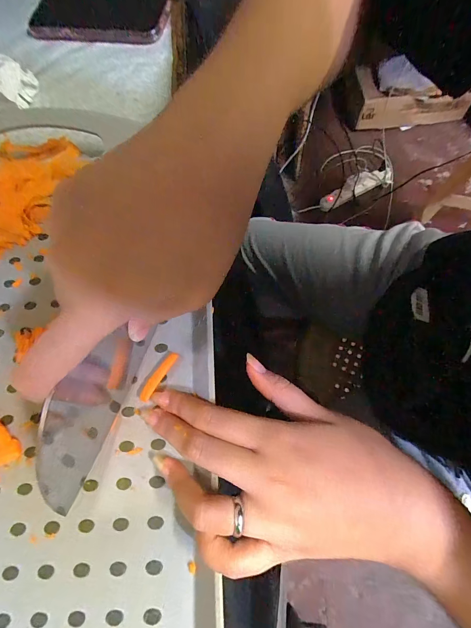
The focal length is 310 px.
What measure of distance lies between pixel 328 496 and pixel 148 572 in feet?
0.360

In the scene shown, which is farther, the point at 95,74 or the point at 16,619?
the point at 95,74

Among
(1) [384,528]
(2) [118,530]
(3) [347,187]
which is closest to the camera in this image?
(1) [384,528]

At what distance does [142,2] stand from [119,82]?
4.74 inches

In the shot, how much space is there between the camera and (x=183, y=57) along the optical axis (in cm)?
33.8

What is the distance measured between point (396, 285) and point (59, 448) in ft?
1.360

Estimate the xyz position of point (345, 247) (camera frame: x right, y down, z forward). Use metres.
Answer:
(0.170, -0.102, 0.477)

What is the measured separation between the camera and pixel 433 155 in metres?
1.167

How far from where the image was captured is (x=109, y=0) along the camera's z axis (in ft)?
1.162

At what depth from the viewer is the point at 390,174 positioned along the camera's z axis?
114.9 centimetres

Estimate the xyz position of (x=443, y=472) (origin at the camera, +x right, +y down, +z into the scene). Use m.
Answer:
(0.226, 0.173, 0.336)

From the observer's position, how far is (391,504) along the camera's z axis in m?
0.153

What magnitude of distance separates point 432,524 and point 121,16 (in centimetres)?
53.9

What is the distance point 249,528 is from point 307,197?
119.0 cm

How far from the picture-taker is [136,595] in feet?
0.547

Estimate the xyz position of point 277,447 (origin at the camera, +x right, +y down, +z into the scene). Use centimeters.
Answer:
(2.2, 7.2, 16.4)

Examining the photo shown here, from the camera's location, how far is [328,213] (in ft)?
3.781

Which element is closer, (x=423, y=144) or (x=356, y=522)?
(x=356, y=522)

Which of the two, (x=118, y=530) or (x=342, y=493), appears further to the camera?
(x=118, y=530)

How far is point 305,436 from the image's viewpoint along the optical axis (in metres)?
0.169

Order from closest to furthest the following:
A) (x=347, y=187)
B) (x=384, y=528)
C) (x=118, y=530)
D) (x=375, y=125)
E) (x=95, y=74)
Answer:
1. (x=384, y=528)
2. (x=118, y=530)
3. (x=95, y=74)
4. (x=347, y=187)
5. (x=375, y=125)

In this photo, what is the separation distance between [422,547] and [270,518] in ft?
0.251

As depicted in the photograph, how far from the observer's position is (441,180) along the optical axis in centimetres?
113.3
